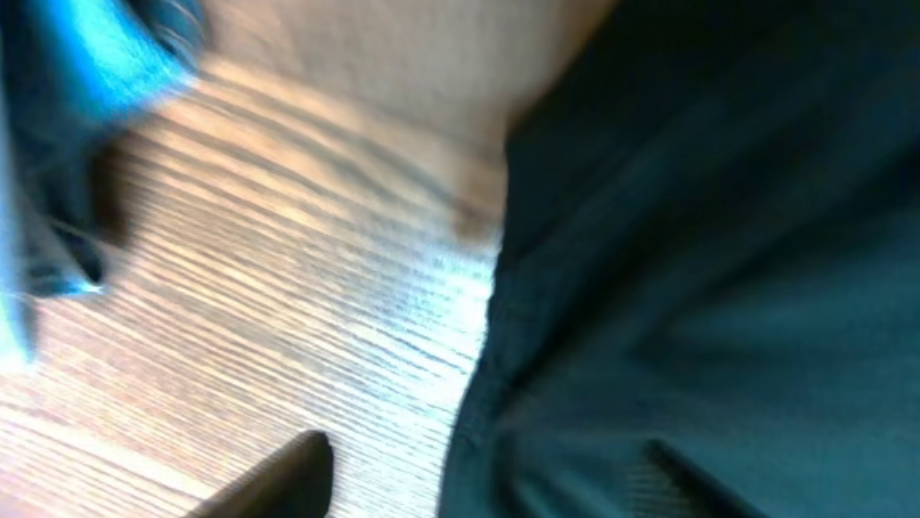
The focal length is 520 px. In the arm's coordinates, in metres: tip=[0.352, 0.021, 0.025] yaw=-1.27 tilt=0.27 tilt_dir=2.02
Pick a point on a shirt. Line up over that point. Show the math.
Shirt: at (740, 262)
Going straight down, the gripper lands at: (522, 347)
Gap right in the image ~ 0.043 m
Gap up in the image ~ 0.030 m
Image right, in the arm's axes = (cos(yaw), sin(yaw)) = (cos(-1.27), sin(-1.27)) = (0.296, -0.955)
Image up, in the arm's axes = (-sin(yaw), cos(yaw)) = (0.955, 0.296)
Move = gap right * image right + gap up * image up = 0.043 * (0.296, -0.955) + 0.030 * (0.955, 0.296) = (0.041, -0.032) m
New position = tip + move = (0.352, 0.021) + (0.041, -0.032) = (0.393, -0.011) m
Length of the move = sqrt(0.041**2 + (-0.032)**2) = 0.052 m
Lined up before moving (within 0.02 m)? 0.052 >= 0.02, so no
